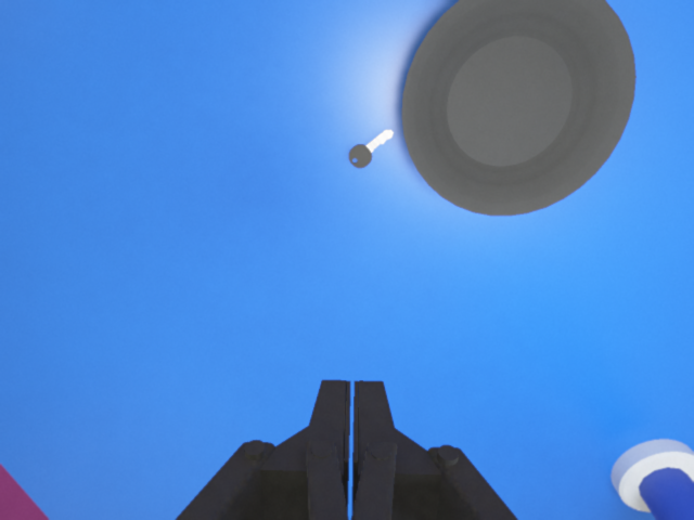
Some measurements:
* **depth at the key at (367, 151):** 36.8 cm
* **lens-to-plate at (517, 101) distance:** 35.0 cm
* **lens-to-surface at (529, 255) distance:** 40.6 cm
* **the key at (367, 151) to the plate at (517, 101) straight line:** 12.0 cm
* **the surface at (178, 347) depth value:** 45.0 cm
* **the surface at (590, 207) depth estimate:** 38.8 cm
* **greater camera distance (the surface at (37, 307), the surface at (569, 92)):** The surface at (37, 307)
